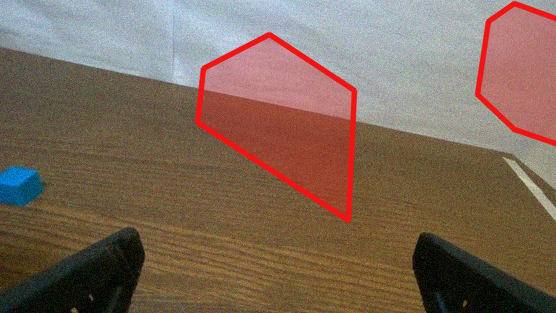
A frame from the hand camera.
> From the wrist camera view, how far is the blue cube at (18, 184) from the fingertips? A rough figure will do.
310 mm.
